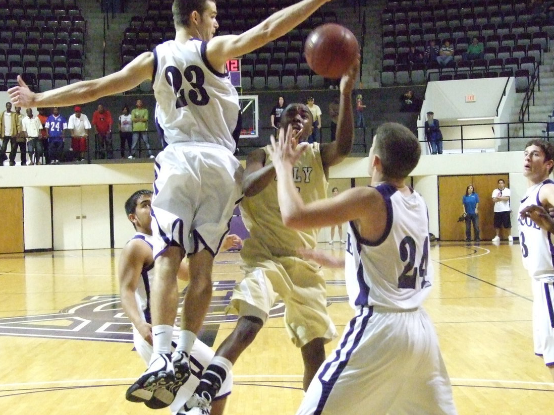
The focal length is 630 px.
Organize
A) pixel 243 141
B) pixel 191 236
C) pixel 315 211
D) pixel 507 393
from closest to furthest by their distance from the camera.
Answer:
pixel 315 211
pixel 191 236
pixel 507 393
pixel 243 141

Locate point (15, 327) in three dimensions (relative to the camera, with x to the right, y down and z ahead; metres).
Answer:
(-3.25, 1.48, 7.82)

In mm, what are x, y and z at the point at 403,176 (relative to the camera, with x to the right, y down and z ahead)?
(558, -135, 2797)

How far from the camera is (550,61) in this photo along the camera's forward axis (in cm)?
2173

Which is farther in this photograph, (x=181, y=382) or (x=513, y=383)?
(x=513, y=383)

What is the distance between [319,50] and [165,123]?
903 mm

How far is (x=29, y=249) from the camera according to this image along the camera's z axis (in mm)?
20472

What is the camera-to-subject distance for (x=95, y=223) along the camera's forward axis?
836 inches

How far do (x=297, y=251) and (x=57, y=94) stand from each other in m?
1.56

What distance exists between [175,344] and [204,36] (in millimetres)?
1693

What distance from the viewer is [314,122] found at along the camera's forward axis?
658 inches

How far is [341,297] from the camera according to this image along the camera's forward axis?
9562 mm

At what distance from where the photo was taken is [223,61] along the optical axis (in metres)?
3.28

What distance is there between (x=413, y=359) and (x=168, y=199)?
1.41 metres

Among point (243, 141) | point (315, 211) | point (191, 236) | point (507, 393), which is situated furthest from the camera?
point (243, 141)

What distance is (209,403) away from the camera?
9.90ft

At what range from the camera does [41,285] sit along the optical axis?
11.6 metres

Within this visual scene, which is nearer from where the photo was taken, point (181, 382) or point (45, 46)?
point (181, 382)

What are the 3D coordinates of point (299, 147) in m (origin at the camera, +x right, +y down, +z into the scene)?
(0.10, -0.26, 2.76)

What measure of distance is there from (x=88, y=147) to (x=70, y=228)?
11.0ft

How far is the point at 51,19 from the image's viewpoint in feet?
78.0

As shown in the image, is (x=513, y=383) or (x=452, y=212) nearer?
(x=513, y=383)

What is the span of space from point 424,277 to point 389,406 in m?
0.59
